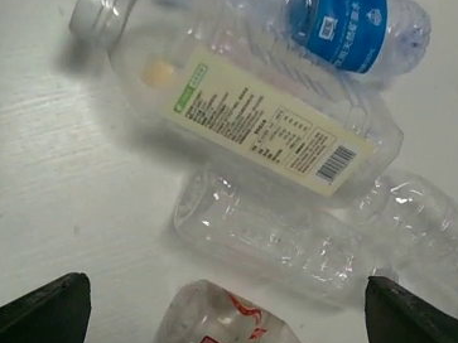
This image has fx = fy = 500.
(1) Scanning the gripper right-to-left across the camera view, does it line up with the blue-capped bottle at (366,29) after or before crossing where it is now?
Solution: before
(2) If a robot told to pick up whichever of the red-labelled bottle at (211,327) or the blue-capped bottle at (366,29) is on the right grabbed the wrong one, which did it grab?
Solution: the red-labelled bottle
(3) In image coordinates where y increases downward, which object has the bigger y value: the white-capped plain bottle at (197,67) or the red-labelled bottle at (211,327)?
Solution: the red-labelled bottle
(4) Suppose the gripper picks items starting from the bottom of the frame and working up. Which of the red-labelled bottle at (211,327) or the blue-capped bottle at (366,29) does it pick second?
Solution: the blue-capped bottle
